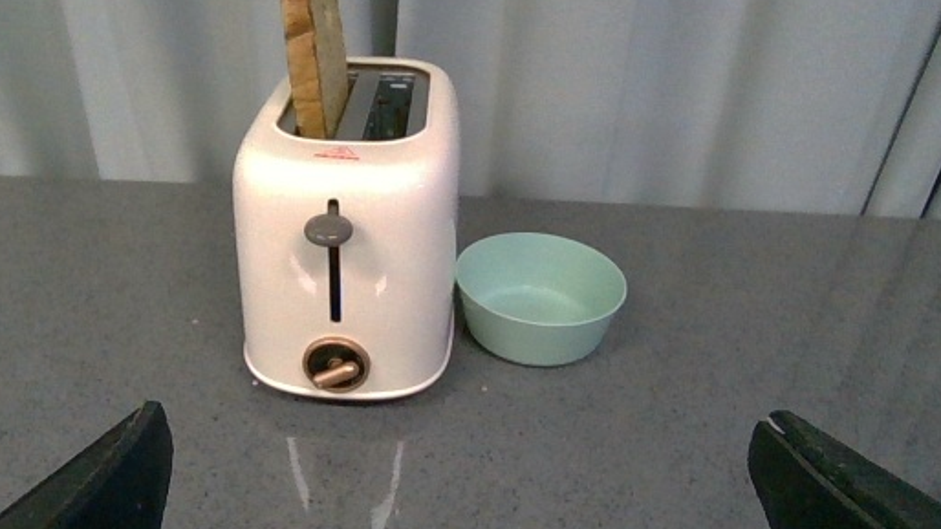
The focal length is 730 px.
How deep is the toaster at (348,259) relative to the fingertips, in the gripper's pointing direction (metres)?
0.265
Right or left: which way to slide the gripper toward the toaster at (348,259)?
left
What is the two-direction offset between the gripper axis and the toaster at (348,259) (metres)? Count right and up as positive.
(-0.030, -0.116)
